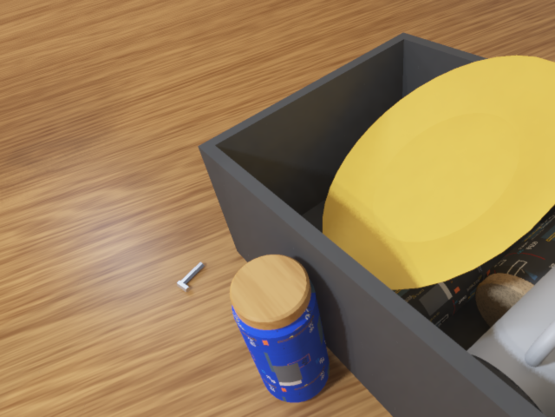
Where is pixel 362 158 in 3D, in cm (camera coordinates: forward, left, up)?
(49.1, -9.5, 5.5)

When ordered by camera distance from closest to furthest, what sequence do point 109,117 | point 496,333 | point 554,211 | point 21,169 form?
point 496,333 → point 554,211 → point 21,169 → point 109,117

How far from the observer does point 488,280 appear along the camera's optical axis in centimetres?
39.6

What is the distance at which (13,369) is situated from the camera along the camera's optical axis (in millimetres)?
504

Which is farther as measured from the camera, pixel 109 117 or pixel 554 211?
pixel 109 117

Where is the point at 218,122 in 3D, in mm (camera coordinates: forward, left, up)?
(795, 105, 154)

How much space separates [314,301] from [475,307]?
0.208 meters

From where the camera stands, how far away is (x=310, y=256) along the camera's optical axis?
352 mm

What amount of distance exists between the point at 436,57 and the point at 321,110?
0.146 m

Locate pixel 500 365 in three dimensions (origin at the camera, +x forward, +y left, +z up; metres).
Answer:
(0.284, -0.143, -0.101)

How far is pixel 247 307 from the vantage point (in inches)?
13.02

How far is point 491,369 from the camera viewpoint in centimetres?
33.6

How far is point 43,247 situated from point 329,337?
1.470 feet

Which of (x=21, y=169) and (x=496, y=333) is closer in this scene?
(x=496, y=333)

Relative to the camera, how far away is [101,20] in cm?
130.1

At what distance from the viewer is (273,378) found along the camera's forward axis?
0.385 metres

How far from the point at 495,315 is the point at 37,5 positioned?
1715 millimetres

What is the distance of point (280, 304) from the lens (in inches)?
12.88

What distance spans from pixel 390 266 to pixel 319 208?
0.234 metres

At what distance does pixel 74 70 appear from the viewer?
1074 mm

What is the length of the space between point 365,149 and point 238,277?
227 millimetres

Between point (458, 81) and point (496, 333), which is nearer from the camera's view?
point (496, 333)

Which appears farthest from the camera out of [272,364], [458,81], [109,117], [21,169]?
[109,117]
